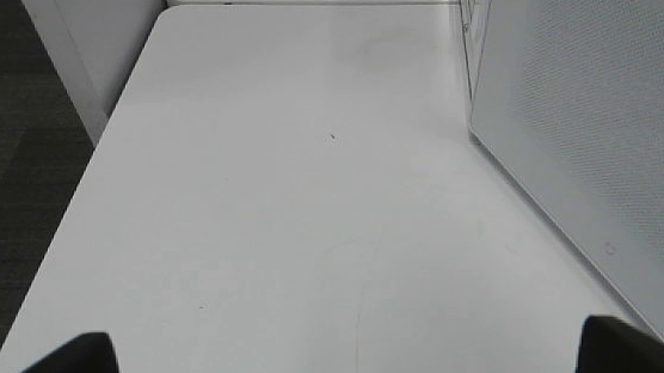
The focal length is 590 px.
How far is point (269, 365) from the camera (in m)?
0.402
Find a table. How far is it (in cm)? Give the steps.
Pixel: (270, 232)
Opposite edges: (32, 285), (598, 285)
Size in the image = 598 - 32 = 566 px
Real size ≈ 42.3 cm
Distance = focal length × real size / size in the image = 590 × 42.3 / 566 = 44.1 cm
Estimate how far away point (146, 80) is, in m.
0.617
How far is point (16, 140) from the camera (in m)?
1.680
